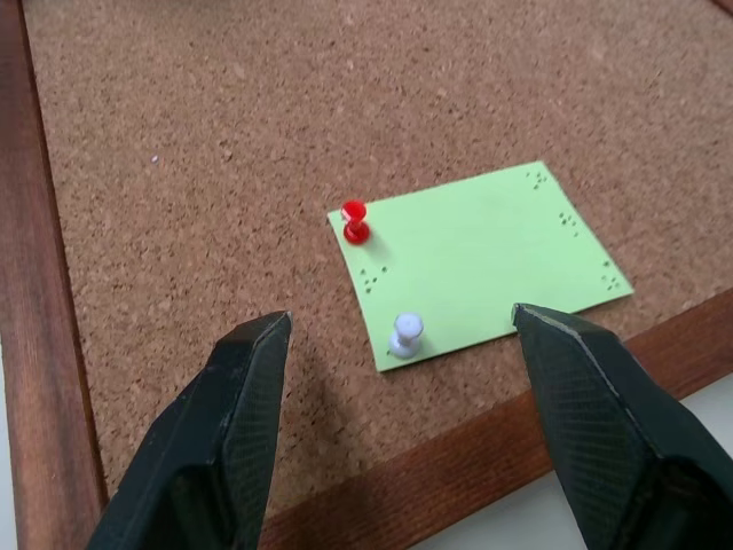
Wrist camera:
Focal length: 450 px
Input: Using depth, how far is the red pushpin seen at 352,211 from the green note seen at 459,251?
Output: 0.034 metres
